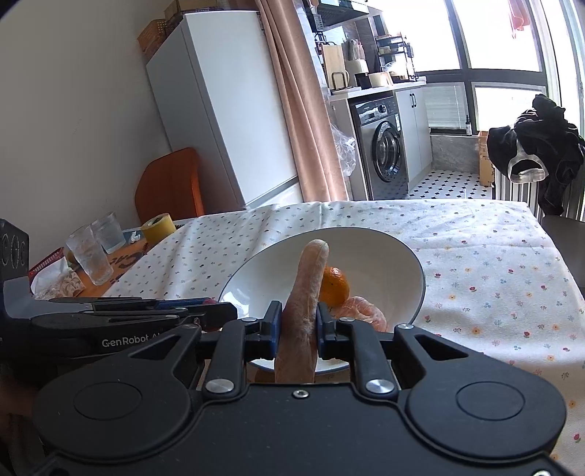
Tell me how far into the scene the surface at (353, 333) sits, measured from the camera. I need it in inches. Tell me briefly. About 3.5 in.
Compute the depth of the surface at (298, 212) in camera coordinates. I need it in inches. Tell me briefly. About 19.8 in from the camera.
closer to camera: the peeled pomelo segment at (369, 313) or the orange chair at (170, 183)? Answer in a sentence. The peeled pomelo segment is the nearer one.
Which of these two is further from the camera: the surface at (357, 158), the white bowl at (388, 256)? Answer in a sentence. It would be the surface at (357, 158).
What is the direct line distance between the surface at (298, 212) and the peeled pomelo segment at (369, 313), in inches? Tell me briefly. approx 12.5 in
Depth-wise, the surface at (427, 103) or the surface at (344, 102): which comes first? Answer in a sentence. The nearer one is the surface at (344, 102).
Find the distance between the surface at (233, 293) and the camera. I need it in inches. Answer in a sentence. Its depth is about 11.4 in.
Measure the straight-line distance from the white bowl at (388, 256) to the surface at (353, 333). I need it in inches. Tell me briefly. 8.2 in
